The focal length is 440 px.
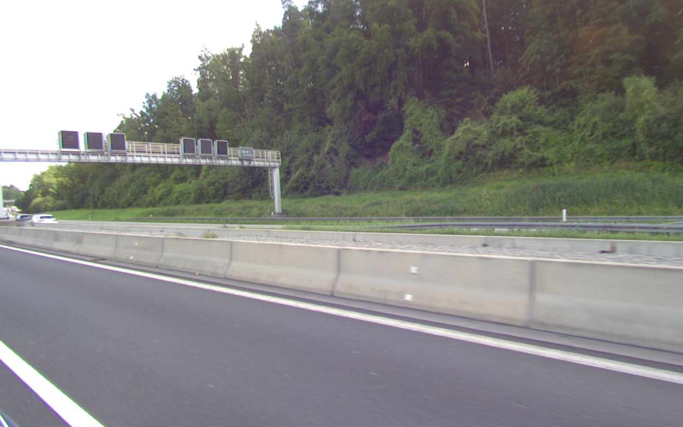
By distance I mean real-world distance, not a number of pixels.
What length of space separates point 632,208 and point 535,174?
1265 centimetres

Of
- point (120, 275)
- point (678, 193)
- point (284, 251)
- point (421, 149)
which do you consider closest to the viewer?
point (284, 251)

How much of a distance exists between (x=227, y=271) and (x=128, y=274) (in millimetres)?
3026

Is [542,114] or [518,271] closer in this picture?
[518,271]

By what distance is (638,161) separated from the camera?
38405mm

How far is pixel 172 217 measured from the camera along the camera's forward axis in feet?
252

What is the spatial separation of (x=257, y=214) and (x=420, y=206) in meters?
25.1

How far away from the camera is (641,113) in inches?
1483

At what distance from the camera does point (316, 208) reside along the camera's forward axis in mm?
53414

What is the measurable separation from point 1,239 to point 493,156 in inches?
1631

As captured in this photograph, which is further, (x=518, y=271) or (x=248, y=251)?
(x=248, y=251)

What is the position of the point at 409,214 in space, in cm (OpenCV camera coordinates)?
(677, 13, 4350)

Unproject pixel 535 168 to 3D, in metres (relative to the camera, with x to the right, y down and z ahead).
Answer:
(19.52, -4.43, 43.71)

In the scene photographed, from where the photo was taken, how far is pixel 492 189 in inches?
1728

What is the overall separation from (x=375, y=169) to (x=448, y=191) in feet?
55.7

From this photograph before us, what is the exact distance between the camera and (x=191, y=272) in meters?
11.3

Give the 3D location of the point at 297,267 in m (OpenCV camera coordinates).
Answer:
(-0.86, 1.04, 8.74)

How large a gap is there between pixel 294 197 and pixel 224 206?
12737 millimetres

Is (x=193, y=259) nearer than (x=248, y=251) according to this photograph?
No

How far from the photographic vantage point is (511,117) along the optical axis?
45.9 meters

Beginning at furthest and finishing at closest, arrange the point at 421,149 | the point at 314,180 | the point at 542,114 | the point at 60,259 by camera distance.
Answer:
the point at 314,180, the point at 421,149, the point at 542,114, the point at 60,259

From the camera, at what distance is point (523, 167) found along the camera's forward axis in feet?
144

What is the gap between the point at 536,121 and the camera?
45.6 m
